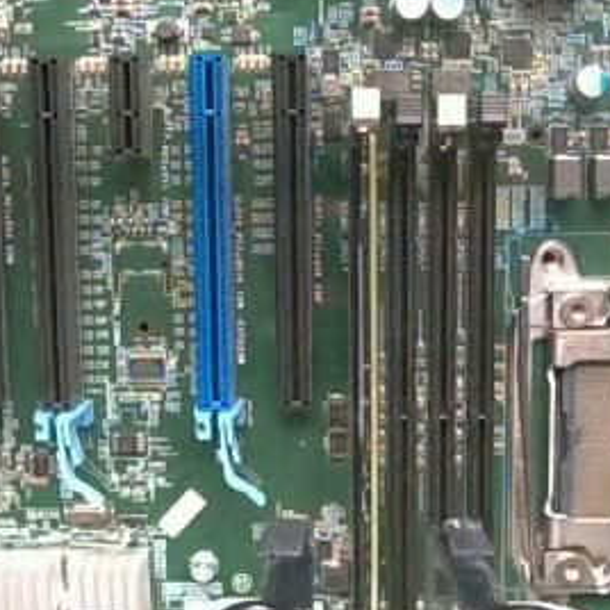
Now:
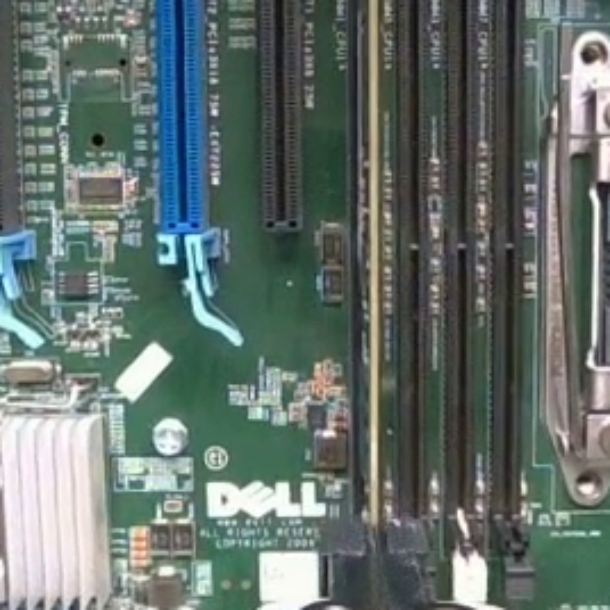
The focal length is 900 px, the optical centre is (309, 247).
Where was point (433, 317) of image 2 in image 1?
[420, 471]
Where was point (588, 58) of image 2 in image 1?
[548, 260]
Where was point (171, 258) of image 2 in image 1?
[207, 433]
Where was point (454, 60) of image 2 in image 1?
[436, 266]
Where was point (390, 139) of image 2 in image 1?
[385, 329]
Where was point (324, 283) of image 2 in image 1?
[330, 443]
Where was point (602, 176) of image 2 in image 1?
[557, 362]
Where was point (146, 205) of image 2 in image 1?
[184, 380]
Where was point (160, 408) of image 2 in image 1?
[196, 543]
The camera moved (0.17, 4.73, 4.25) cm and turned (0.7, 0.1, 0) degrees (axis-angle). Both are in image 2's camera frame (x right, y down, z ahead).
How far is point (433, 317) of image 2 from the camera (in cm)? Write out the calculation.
Same point in image 1: (420, 471)
Lens distortion: small
Corrected for the turn = (420, 471) rotated by (-0.7, -0.1, 0) degrees = (419, 483)
Disparity in y = 483 − 317 = 166 px
Pixels from centre = 483 − 247 = 236 px
Depth = (focal length × move down − pixels from centre × move ahead) / disparity = (900 × 4.73 − 236 × 4.25) / 166 = (4257 − 1003) / 166 = 3254 / 166 = 19.6 cm
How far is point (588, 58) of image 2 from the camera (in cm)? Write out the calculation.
Same point in image 1: (548, 260)
Lens distortion: small
Corrected for the turn = (548, 260) rotated by (-0.7, -0.1, 0) degrees = (546, 271)
Disparity in y = 271 − 58 = 213 px
Pixels from centre = 271 − 247 = 24 px
Depth = (focal length × move down − pixels from centre × move ahead) / disparity = (900 × 4.73 − 24 × 4.25) / 213 = (4257 − 102) / 213 = 4155 / 213 = 19.5 cm
